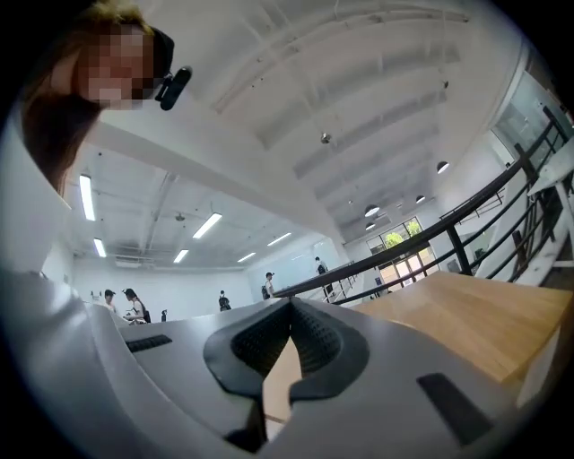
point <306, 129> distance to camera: 2.45 metres
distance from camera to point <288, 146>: 2.72 metres
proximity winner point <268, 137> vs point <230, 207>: Point <268, 137>
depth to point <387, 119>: 2.42 metres
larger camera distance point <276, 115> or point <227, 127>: Point <276, 115>
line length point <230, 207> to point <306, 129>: 2.81 metres
